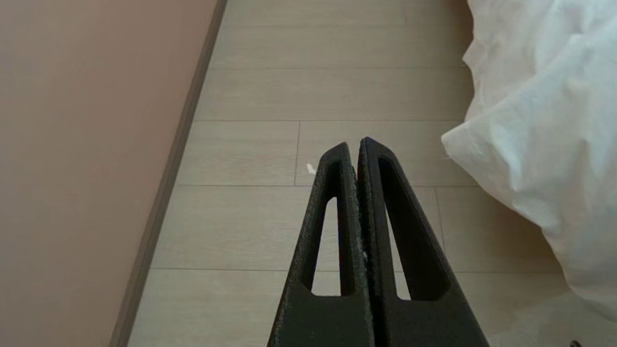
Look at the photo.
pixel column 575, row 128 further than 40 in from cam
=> no
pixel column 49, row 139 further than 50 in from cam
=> no
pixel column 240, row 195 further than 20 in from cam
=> yes
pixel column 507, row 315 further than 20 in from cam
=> yes
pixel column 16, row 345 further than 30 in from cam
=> no
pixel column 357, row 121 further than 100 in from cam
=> no
